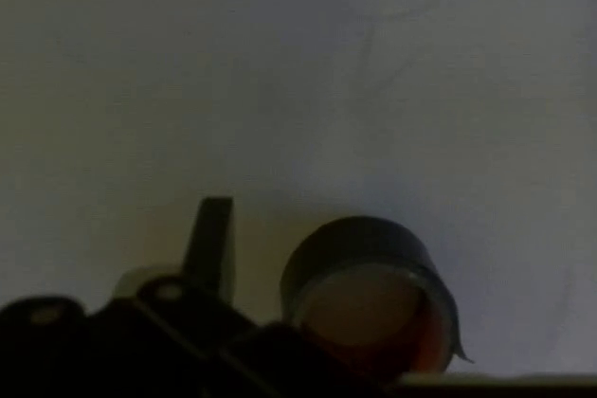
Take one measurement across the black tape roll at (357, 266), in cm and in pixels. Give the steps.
Real span ≈ 4.4 cm
Edges: (284, 313), (444, 285)
Apparent span = √((444 - 284)² + (313 - 285)²) = 162 px
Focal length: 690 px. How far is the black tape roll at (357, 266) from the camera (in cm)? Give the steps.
Depth = focal length × real span / apparent span = 690 × 4.4 / 162 = 18.7 cm
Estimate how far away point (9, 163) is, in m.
0.195
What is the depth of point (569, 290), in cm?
21.4
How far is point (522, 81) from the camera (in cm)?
19.7
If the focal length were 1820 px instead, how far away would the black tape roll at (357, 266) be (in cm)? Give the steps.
Depth = focal length × real span / apparent span = 1820 × 4.4 / 162 = 49.4 cm
